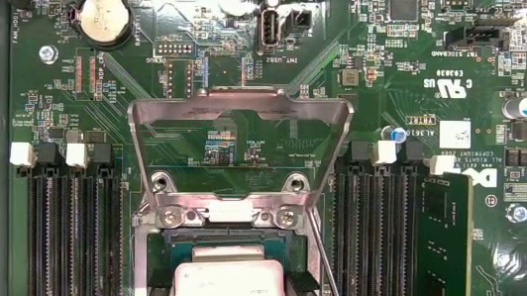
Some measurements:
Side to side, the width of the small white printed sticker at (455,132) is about 0.5 inches.
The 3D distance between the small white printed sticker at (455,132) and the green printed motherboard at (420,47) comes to 1.5 inches.
